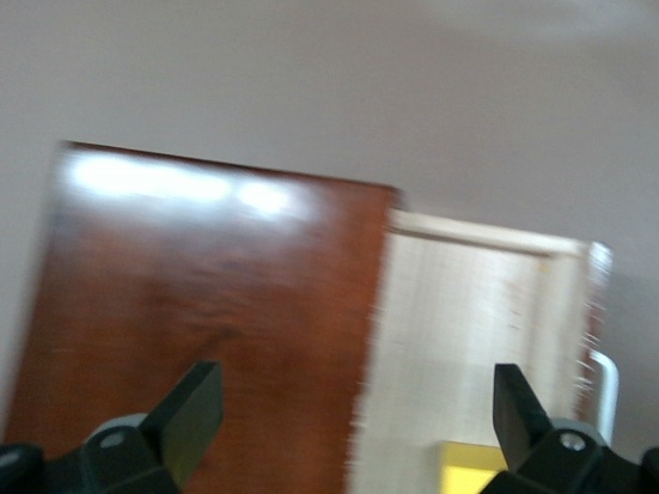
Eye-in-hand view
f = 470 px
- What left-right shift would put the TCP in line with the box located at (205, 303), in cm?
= left 11.5
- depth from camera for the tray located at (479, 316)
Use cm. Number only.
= 38.9
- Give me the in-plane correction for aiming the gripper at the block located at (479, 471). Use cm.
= right 7.8 and down 14.2
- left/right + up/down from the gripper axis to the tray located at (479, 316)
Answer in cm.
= right 8.8 and down 4.5
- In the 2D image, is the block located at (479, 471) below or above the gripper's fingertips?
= below
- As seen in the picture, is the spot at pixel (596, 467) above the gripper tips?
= no
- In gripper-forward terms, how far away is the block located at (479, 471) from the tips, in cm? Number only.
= 16.0
